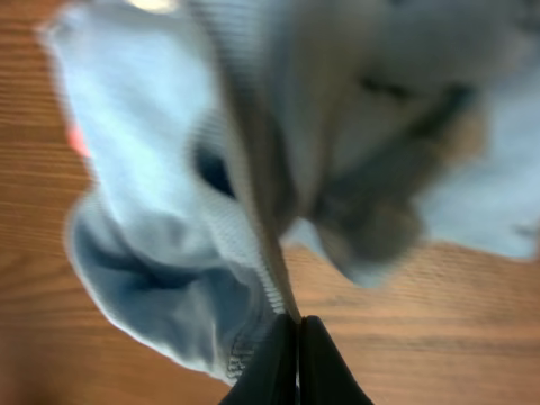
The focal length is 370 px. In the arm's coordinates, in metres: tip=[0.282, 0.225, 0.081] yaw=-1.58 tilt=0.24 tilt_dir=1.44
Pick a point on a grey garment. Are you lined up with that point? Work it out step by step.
Grey garment: pixel (280, 122)
Spot straight below the gripper: (338, 209)
Gap right in the picture ≈ -0.026 m
Gap up in the picture ≈ 0.039 m
Picture right, in the arm's axes = (cos(yaw), sin(yaw)) = (cos(-1.58), sin(-1.58)) = (-0.009, -1.000)
Picture up, in the arm's axes = (-sin(yaw), cos(yaw)) = (1.000, -0.009)
Move = gap right * picture right + gap up * picture up = -0.026 * (-0.009, -1.000) + 0.039 * (1.000, -0.009) = (0.039, 0.026) m
Goal = tip + move = (0.282, 0.225) + (0.039, 0.026) = (0.321, 0.251) m
Distance to move = sqrt(0.039^2 + 0.026^2) = 0.047 m
Lined up (within 0.02 m)? 0.047 >= 0.02, so no
